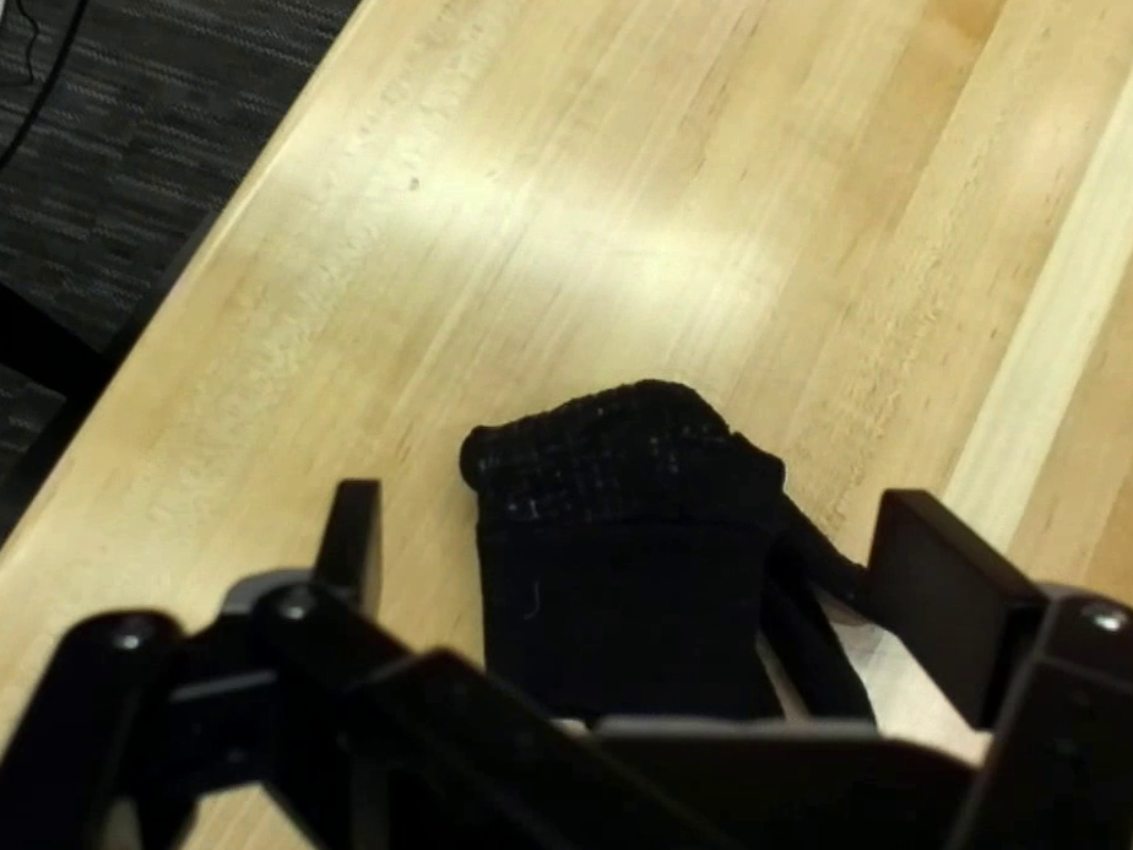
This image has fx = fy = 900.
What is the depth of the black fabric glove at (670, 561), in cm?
27.1
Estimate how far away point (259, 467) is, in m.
0.294
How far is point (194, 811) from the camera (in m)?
0.115
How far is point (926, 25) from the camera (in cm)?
33.9
